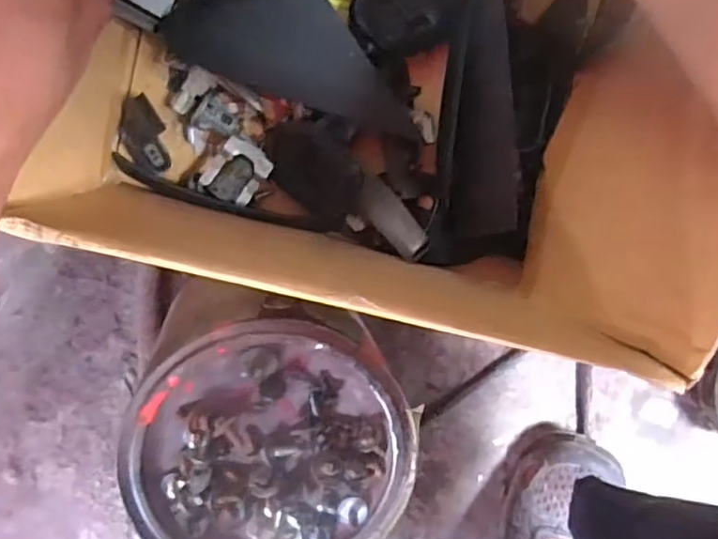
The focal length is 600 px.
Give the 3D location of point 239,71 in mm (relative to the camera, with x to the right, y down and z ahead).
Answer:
(-84, -138, 416)

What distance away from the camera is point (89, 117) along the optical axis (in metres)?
0.359

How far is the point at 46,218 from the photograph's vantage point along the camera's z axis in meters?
0.337

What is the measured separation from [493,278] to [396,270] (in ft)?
0.216

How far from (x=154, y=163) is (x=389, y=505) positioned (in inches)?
11.05

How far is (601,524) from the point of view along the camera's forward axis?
0.441m

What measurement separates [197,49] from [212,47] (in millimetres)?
10

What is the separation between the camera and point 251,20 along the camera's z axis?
407mm

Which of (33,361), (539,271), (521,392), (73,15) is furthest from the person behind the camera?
(521,392)

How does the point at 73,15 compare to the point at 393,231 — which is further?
the point at 393,231

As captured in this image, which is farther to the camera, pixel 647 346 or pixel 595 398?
pixel 595 398

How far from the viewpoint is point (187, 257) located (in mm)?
391

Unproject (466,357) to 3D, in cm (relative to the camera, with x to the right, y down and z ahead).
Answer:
(9.4, 7.7, 54.1)

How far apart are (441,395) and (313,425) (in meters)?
0.223

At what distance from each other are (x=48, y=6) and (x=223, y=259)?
0.208m

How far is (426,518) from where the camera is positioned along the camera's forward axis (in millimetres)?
560

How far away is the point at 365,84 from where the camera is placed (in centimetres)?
41.9

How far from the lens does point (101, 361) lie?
0.495 m

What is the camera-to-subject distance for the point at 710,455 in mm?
582

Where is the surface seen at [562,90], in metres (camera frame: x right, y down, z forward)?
(0.145, -0.129, 0.441)

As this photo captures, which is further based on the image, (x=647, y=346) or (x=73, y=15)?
(x=647, y=346)

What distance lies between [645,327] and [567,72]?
207mm

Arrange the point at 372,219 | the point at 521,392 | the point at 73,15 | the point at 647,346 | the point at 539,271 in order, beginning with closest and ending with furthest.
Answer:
the point at 73,15 → the point at 647,346 → the point at 539,271 → the point at 372,219 → the point at 521,392
